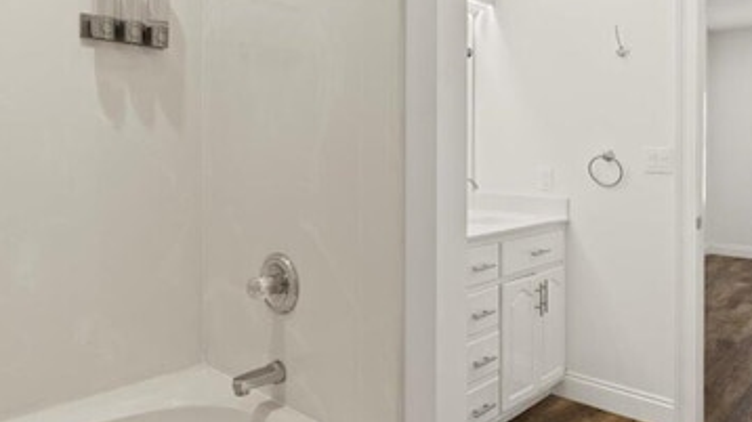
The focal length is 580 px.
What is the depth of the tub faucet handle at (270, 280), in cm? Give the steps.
Opposite edges: (293, 263), (265, 305)
Physical size ≈ 13.4 cm
Apparent size = √((293 - 265)² + (305 - 263)²) = 50 px
Distance = focal length × physical size / apparent size = 580 × 13.4 / 50 = 155.4 cm
